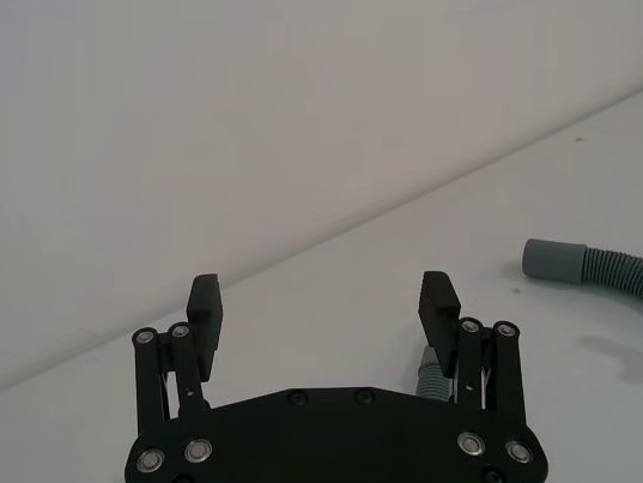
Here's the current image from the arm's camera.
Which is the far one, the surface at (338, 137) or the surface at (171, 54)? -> surface at (338, 137)
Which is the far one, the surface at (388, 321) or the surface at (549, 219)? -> surface at (549, 219)
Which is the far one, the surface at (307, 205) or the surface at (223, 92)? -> surface at (307, 205)
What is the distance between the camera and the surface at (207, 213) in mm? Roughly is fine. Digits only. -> 363
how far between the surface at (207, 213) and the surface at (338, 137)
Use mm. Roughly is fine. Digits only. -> 125
